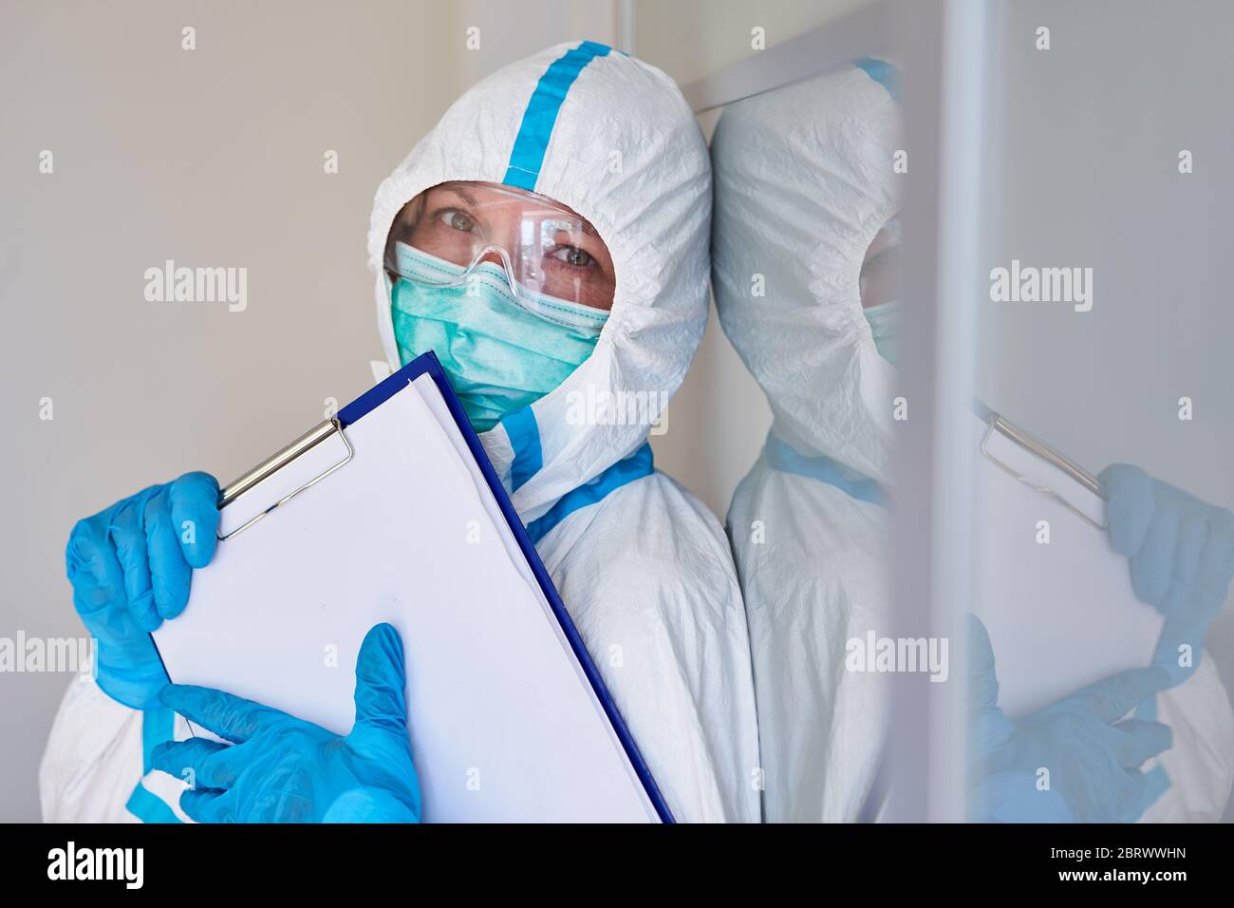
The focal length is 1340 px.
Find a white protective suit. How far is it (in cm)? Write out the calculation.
Pixel: (566, 438)
Edge pixels: (158, 814), (658, 73)
Apparent size = sqrt((658 - 158)^2 + (814 - 73)^2) = 894 px
Actual size: about 58.1 cm
Distance = focal length * actual size / apparent size = 1340 * 58.1 / 894 = 87.1 cm
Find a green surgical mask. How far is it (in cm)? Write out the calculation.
Pixel: (489, 335)
Edge pixels: (390, 295), (575, 367)
Apparent size = sqrt((575 - 390)^2 + (367 - 295)^2) = 199 px
Actual size: about 12.9 cm
Distance = focal length * actual size / apparent size = 1340 * 12.9 / 199 = 86.9 cm
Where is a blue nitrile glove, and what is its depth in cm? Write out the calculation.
Pixel: (299, 752)
Edge pixels: (153, 767), (407, 740)
Apparent size = sqrt((407 - 153)^2 + (767 - 740)^2) = 255 px
Actual size: about 14.5 cm
Distance = focal length * actual size / apparent size = 1340 * 14.5 / 255 = 76.2 cm
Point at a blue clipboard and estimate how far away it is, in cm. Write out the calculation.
Pixel: (505, 508)
Edge pixels: (361, 397), (671, 820)
Apparent size = sqrt((671 - 361)^2 + (820 - 397)^2) = 524 px
Actual size: about 31.4 cm
Distance = focal length * actual size / apparent size = 1340 * 31.4 / 524 = 80.3 cm
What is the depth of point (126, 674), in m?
0.831
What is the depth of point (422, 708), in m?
0.787
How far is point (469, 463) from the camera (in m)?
0.800
